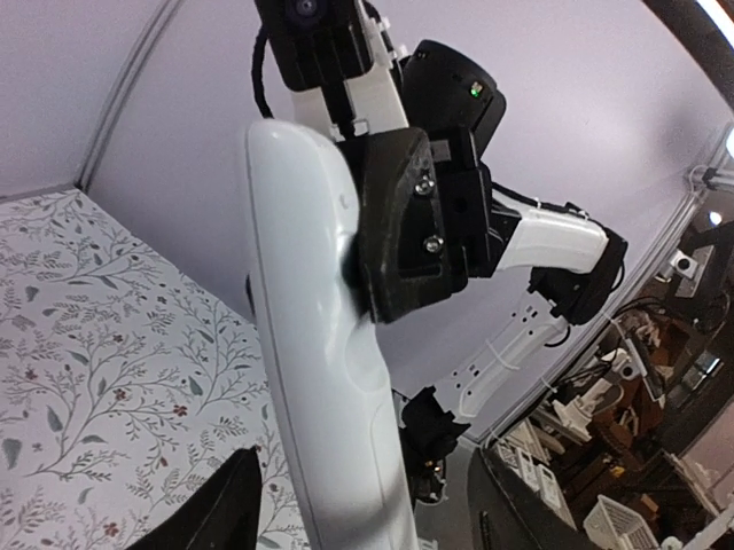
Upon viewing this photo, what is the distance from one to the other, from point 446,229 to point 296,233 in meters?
0.104

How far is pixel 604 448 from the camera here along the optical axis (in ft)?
7.111

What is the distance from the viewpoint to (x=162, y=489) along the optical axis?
0.308 meters

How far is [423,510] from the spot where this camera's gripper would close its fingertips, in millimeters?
518

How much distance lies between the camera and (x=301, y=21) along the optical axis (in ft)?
0.393

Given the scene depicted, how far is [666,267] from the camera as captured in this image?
24.45 inches

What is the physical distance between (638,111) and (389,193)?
2.437ft

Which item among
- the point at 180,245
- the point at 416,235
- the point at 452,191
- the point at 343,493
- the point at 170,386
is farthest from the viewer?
the point at 180,245

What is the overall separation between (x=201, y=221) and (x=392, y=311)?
0.686 metres

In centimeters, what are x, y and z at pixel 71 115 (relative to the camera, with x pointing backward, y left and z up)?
(-53.2, 52.6, 27.8)

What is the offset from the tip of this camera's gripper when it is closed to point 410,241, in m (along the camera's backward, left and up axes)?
(-0.042, -0.016, 0.062)

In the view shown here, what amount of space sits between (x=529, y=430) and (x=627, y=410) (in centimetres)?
343.2

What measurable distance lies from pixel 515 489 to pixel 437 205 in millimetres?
97

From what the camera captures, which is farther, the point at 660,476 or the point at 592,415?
the point at 660,476

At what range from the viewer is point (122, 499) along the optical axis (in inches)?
10.65

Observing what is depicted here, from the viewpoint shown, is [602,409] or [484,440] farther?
[602,409]

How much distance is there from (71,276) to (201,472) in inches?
12.95

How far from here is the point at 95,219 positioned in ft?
1.927

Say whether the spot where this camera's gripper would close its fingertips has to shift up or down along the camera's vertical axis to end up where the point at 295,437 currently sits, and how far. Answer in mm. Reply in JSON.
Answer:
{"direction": "up", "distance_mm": 18}

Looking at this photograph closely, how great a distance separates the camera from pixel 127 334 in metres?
0.448

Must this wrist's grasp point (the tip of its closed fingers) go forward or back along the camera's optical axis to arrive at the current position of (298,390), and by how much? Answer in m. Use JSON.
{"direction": "back", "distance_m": 0.019}

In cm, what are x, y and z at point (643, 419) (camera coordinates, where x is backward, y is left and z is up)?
(-324.3, -300.5, -161.9)

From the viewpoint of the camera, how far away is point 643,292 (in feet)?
2.113

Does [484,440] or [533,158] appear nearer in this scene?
[533,158]

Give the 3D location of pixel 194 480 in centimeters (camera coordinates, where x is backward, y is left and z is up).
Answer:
(-34.2, 17.7, -22.1)

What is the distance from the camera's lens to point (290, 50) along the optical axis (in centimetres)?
12.6

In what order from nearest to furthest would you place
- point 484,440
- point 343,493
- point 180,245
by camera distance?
point 343,493, point 180,245, point 484,440
